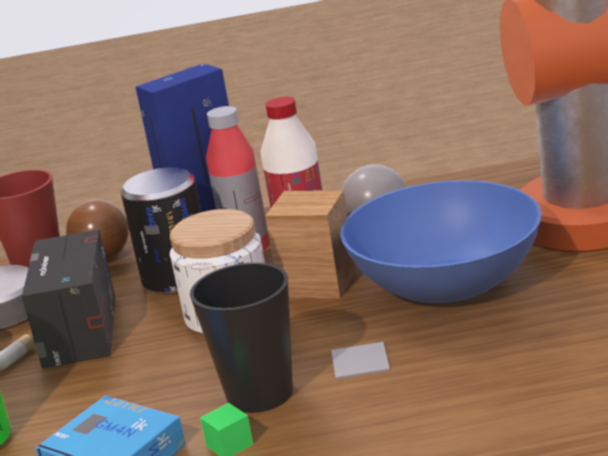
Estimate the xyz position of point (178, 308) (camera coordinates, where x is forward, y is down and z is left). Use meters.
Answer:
(1.221, 0.078, 0.123)

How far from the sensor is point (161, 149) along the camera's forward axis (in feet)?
4.22

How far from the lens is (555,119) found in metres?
1.18

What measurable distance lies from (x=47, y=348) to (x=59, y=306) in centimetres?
4.4

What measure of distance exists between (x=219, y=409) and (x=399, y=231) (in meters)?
0.32

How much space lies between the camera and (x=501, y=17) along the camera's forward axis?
3.929 ft

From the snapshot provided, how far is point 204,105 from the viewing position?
1296 millimetres

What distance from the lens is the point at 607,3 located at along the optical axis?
112.8 cm

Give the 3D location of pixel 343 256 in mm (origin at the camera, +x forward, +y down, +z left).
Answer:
(1197, 28, -38)

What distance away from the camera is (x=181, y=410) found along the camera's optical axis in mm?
1049

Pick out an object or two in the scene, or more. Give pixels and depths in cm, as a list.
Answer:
- bottle (235, 169): 126.6 cm
- tile (360, 360): 107.5 cm

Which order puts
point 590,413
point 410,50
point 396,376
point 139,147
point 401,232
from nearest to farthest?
point 590,413 < point 396,376 < point 401,232 < point 139,147 < point 410,50

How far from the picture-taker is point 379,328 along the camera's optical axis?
44.29 inches

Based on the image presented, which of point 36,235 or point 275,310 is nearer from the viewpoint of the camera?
point 275,310

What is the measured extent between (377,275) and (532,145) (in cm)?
270.6

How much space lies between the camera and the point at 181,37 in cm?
547.2

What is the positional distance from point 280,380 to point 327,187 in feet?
8.77
